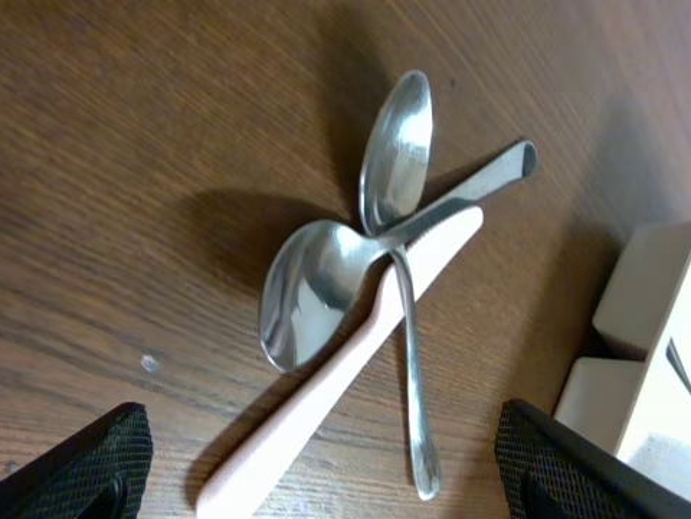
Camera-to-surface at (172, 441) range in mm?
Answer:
143 mm
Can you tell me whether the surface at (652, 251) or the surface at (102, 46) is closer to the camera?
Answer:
the surface at (102, 46)
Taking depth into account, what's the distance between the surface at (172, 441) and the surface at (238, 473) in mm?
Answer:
26 mm
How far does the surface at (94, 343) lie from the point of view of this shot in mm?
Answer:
125 mm
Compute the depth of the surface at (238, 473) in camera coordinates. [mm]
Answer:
154 mm
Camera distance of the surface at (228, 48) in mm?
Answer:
139 mm
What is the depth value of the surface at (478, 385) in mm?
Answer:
250 mm
